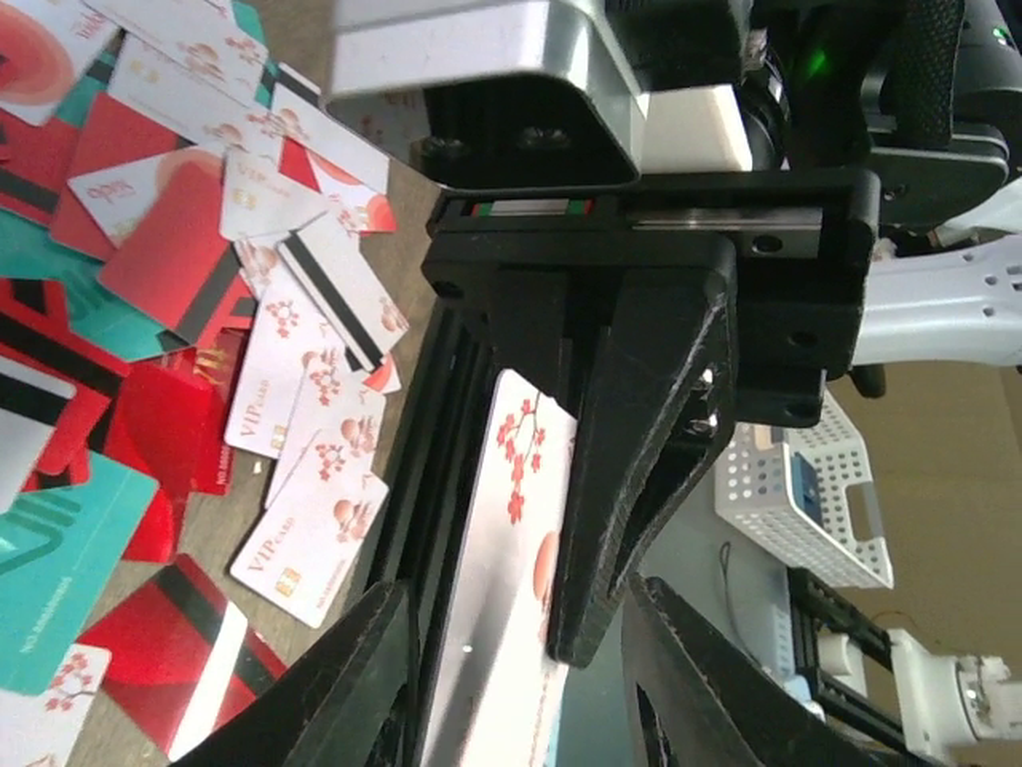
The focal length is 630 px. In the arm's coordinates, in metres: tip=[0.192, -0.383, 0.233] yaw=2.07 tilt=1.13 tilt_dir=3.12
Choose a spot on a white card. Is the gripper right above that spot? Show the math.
White card: at (40, 726)
Going straight down, the gripper lands at: (500, 619)
Error right in the image ≈ -0.012 m
Error up in the image ≈ -0.018 m
Image right, in the arm's axes = (cos(yaw), sin(yaw)) = (cos(2.07), sin(2.07)) = (-0.479, 0.878)
Image up, in the arm's axes = (-sin(yaw), cos(yaw)) = (-0.878, -0.479)
Move = error right × image right + error up × image up = -0.012 × (-0.479, 0.878) + (-0.018) × (-0.878, -0.479) = (0.022, -0.002) m
Target = tip + move = (0.192, -0.383) + (0.022, -0.002) = (0.214, -0.385) m
Distance to move = √(0.022² + (-0.002)²) = 0.022 m
Lined up (within 0.02 m)? 0.022 ≥ 0.02, so no
